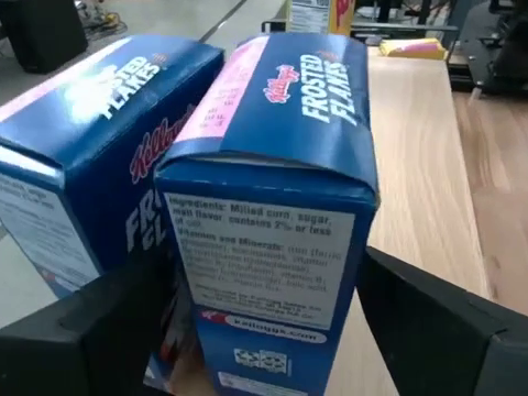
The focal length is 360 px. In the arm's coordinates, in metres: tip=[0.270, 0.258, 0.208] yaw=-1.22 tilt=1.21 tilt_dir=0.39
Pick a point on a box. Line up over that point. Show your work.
Box: pixel (266, 175)
Going straight down, the gripper lands at: (266, 263)
Offset right in the image: about 0.001 m
Offset up in the image: about -0.016 m (measured parallel to the ground, though from here the point appears above the landing spot)
Image right, in the arm's axes = (cos(yaw), sin(yaw)) = (cos(-1.22), sin(-1.22)) = (0.344, -0.939)
Image up, in the arm's axes = (-sin(yaw), cos(yaw)) = (0.939, 0.344)
Move = offset right * image right + offset up * image up = 0.001 * (0.344, -0.939) + (-0.016) * (0.939, 0.344) = (-0.015, -0.006) m
Target = tip + move = (0.270, 0.258) + (-0.015, -0.006) = (0.255, 0.252) m
Distance to move = sqrt((-0.015)^2 + (-0.006)^2) = 0.016 m
Lined up already (within 0.02 m)? 0.016 < 0.02, so yes
